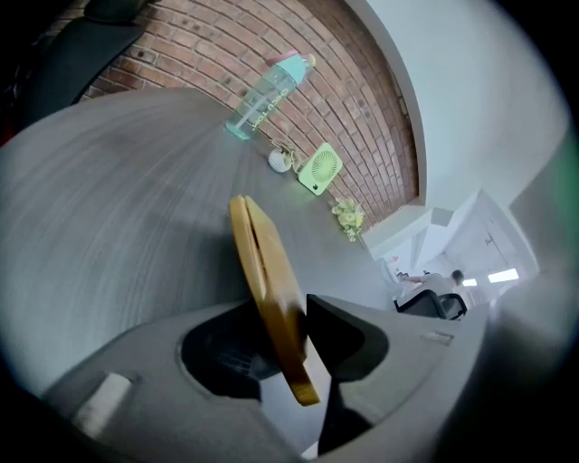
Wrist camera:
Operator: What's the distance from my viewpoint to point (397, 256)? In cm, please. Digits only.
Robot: 176.0
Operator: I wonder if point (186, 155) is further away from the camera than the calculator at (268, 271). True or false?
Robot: true
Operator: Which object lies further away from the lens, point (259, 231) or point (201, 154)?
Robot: point (201, 154)
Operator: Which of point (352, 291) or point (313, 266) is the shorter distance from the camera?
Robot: point (313, 266)
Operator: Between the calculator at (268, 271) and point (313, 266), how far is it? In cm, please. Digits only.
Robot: 12.7
